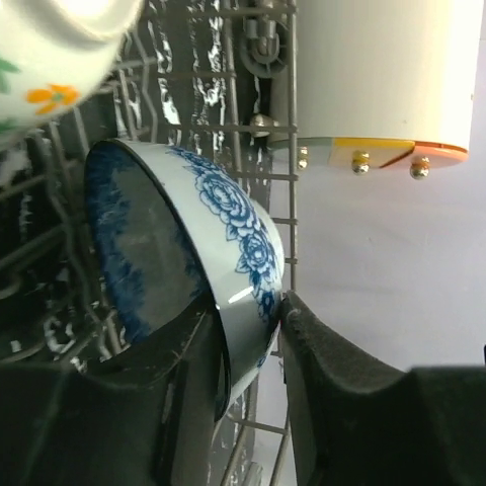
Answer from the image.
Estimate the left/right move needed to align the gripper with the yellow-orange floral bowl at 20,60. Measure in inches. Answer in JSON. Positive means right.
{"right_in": -2.1}
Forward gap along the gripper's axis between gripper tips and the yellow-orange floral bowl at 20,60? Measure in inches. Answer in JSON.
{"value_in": 0.4}
